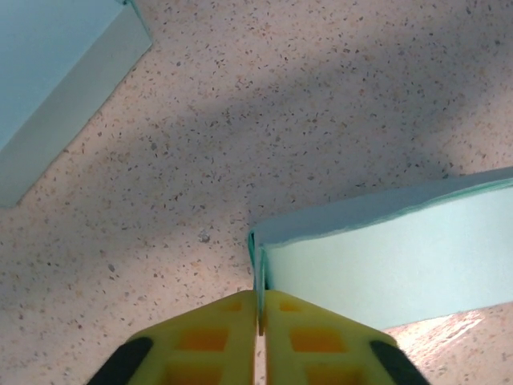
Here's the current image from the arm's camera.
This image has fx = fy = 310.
In the gripper's forward direction, the gap from the tips to the teal sheet at column 390, row 258 measures 9.3cm.
Centering the tool tip on the teal sheet at column 390, row 258 calls for a sideways translation of 8.4cm right.
